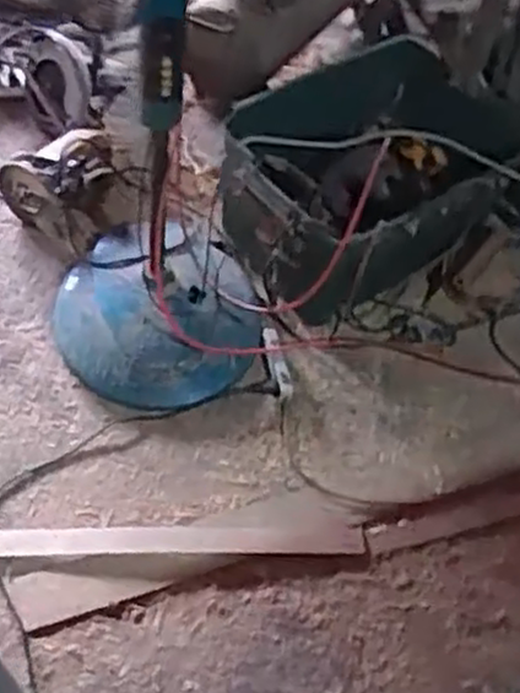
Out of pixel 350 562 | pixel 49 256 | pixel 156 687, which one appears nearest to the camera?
pixel 156 687

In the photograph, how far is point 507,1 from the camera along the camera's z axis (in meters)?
1.59

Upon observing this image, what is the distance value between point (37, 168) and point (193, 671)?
963 mm

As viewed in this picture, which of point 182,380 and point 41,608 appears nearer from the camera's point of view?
point 41,608

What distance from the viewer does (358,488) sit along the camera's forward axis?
1501mm

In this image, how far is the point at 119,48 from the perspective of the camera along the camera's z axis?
202.2 centimetres

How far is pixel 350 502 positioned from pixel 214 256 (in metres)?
0.55

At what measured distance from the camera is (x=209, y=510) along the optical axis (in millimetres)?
1449

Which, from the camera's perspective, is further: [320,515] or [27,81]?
[27,81]

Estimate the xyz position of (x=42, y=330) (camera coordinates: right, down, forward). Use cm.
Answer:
(-41.4, -3.1, 158.1)

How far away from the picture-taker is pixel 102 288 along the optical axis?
158.9 centimetres

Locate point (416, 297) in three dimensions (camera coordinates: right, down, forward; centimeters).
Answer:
(29.7, -9.7, 170.7)

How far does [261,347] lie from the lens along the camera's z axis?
157.1cm

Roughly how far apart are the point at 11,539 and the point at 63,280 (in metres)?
0.51

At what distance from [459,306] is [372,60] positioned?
20.49 inches

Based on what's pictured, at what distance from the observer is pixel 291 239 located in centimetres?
149.3

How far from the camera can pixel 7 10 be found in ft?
6.47

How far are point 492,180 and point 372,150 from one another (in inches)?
8.45

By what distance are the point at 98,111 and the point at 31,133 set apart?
0.514 ft

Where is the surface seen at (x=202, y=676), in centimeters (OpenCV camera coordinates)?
(-9.0, 49.8, 130.7)

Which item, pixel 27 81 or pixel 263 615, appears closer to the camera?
pixel 263 615

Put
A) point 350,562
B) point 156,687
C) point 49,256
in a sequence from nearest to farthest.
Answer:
point 156,687, point 350,562, point 49,256

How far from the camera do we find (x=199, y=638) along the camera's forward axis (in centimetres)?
133.1
